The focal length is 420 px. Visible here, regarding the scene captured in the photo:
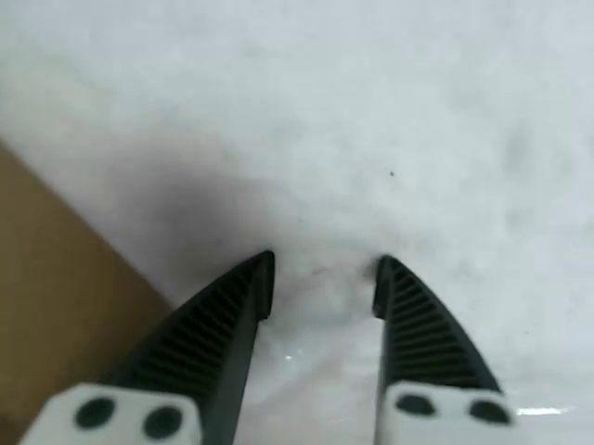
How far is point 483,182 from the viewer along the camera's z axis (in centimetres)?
12.8

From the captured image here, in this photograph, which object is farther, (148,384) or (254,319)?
(254,319)

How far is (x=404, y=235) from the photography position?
13.7cm

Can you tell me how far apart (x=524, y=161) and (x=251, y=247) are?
0.09 m

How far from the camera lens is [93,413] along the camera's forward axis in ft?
0.25

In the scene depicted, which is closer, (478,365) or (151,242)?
(478,365)

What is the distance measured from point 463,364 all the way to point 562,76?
0.08m

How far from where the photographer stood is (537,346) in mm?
164

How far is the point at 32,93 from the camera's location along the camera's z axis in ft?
0.36

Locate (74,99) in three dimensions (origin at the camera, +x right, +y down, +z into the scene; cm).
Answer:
(-6.2, -3.3, 11.1)

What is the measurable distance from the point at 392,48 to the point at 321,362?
0.12 meters

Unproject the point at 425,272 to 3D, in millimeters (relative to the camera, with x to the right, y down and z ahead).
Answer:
(40, 17, 144)

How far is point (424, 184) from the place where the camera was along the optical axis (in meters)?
0.13

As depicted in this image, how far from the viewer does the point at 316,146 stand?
121mm

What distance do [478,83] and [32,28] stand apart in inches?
4.50

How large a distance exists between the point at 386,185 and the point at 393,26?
4.4 centimetres

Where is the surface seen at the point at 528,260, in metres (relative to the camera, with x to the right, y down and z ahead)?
(0.075, 0.013, 0.144)

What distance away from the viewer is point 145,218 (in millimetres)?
131

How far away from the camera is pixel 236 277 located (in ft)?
0.40

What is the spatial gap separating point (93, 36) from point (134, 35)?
0.01 metres

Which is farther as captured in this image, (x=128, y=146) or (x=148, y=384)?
(x=128, y=146)
